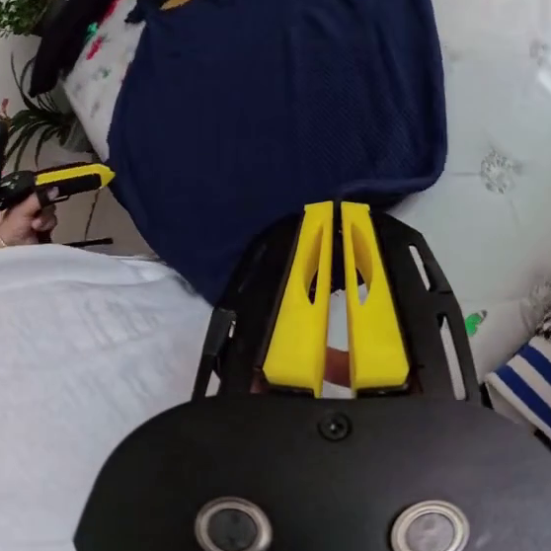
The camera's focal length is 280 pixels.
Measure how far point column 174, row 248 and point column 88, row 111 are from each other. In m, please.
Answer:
approx. 0.533 metres
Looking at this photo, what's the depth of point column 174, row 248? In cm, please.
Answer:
approx. 40.6 centimetres
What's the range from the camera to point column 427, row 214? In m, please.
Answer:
approx. 0.240 metres
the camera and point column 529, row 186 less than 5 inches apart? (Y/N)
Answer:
N
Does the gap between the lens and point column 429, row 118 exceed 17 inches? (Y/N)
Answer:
N
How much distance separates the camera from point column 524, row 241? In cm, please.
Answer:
approx. 19.7 centimetres
